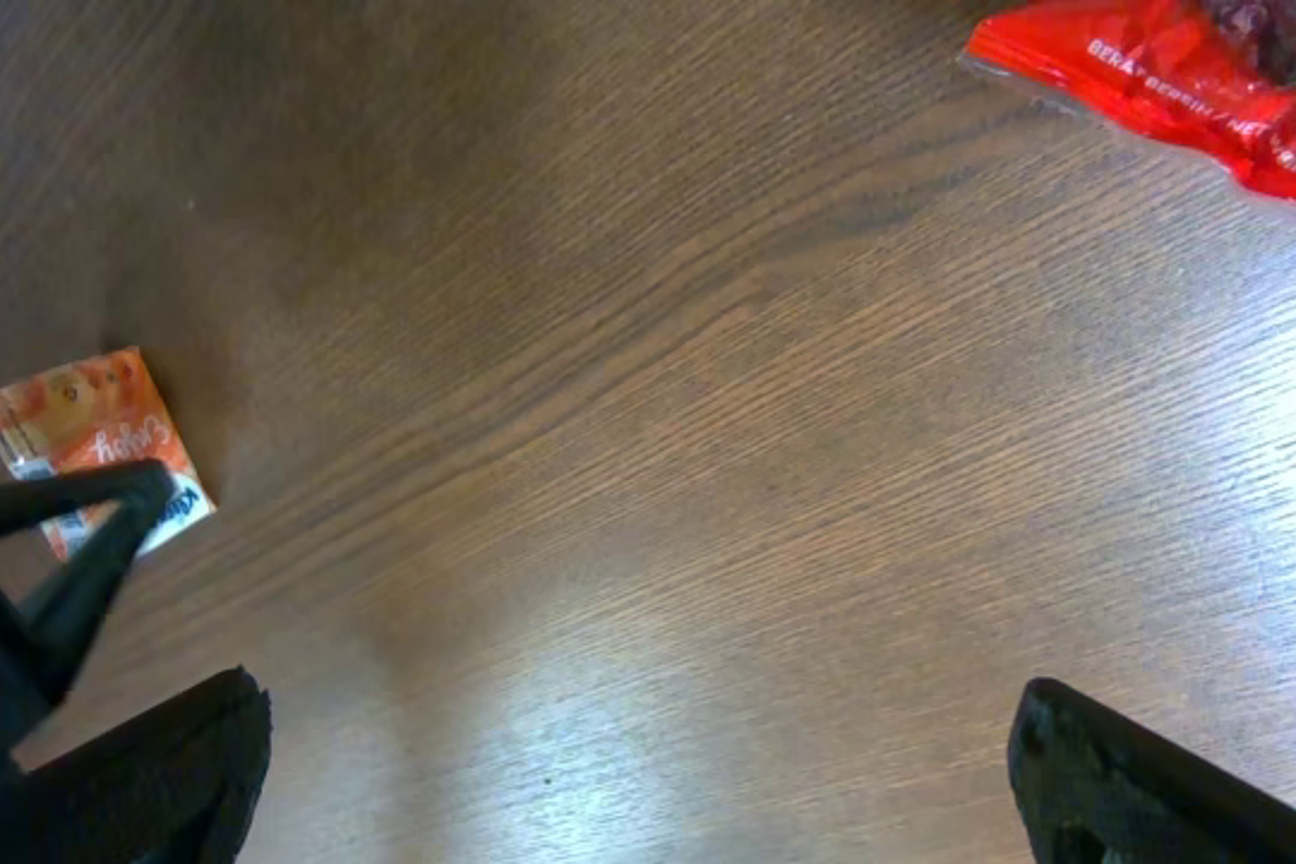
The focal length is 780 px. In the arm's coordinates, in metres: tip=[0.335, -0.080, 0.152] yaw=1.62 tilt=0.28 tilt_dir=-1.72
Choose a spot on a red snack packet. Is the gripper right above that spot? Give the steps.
Red snack packet: at (1263, 82)
Where the gripper would land: (783, 362)
Gap right in the image ≈ 0.083 m
Gap up in the image ≈ 0.075 m
Image right, in the arm's axes = (cos(yaw), sin(yaw)) = (cos(1.62), sin(1.62)) = (-0.049, 0.999)
Image up, in the arm's axes = (-sin(yaw), cos(yaw)) = (-0.999, -0.049)
Move = gap right × image right + gap up × image up = 0.083 × (-0.049, 0.999) + 0.075 × (-0.999, -0.049) = (-0.079, 0.079) m
Goal = tip + move = (0.335, -0.080) + (-0.079, 0.079) = (0.256, -0.001) m
Distance to move = √((-0.079)² + 0.079²) = 0.112 m
Lined up (within 0.02 m)? 0.112 ≥ 0.02, so no
